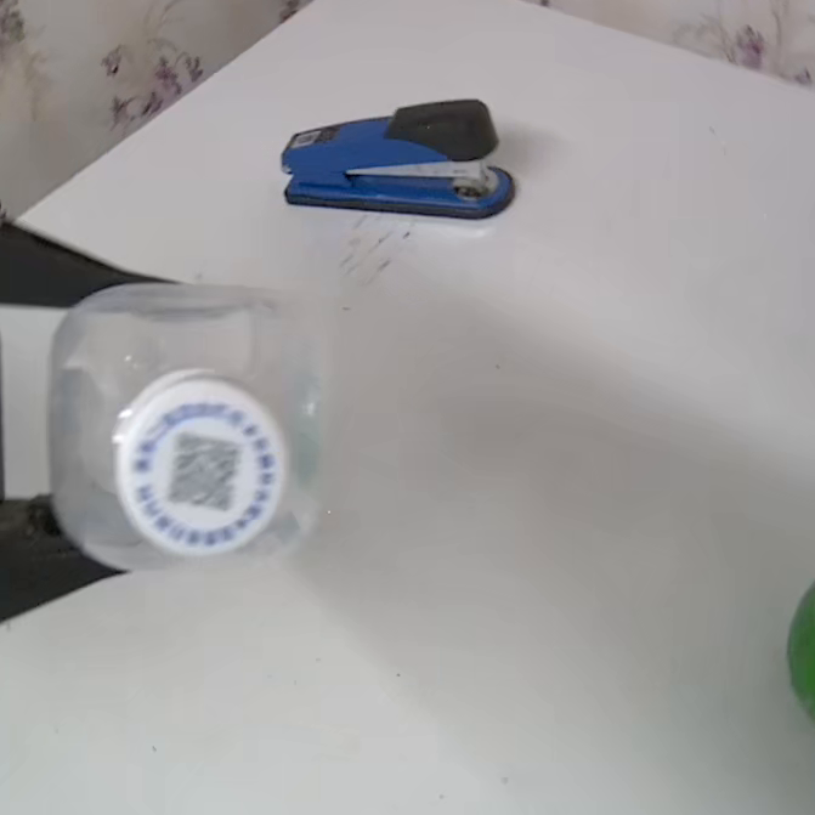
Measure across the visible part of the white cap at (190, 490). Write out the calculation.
True span ≈ 3.1 cm
Opposite edges: (167, 550), (234, 382)
Apparent span = √((234 − 167)² + (550 − 382)²) = 181 px
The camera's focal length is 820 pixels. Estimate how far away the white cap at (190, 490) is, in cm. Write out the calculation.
Depth = focal length × true span ÷ apparent span = 820 × 3.1 ÷ 181 = 14.0 cm
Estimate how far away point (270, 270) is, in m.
0.541
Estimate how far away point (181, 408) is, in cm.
15.0
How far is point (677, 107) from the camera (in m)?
0.525
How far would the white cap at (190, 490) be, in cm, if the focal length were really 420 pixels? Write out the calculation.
Depth = focal length × true span ÷ apparent span = 420 × 3.1 ÷ 181 = 7.2 cm
